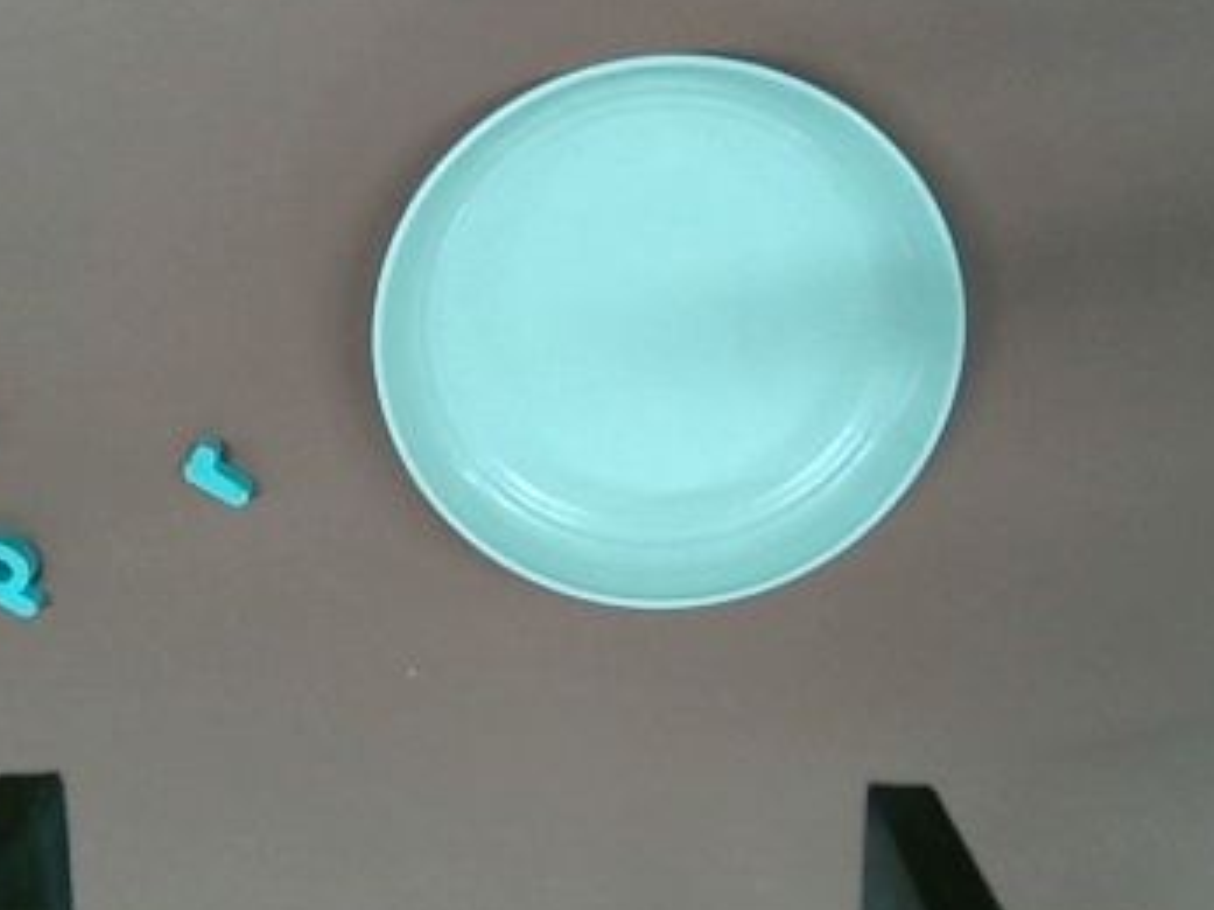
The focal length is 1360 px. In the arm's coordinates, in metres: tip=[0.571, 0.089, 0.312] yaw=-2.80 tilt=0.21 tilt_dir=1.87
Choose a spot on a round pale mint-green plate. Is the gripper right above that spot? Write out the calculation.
Round pale mint-green plate: at (673, 299)
Where the gripper would land: (534, 204)
Offset right in the image ≈ 0.047 m
Offset up in the image ≈ -0.035 m
Image right, in the arm's axes = (cos(yaw), sin(yaw)) = (cos(-2.80), sin(-2.80)) = (-0.942, -0.335)
Image up, in the arm's axes = (-sin(yaw), cos(yaw)) = (0.335, -0.942)
Move = offset right × image right + offset up × image up = 0.047 × (-0.942, -0.335) + (-0.035) × (0.335, -0.942) = (-0.056, 0.017) m
New position = tip + move = (0.571, 0.089) + (-0.056, 0.017) = (0.515, 0.106) m
Length of the move = √((-0.056)² + 0.017²) = 0.059 m
Lined up (within 0.02 m)? 0.059 ≥ 0.02, so no
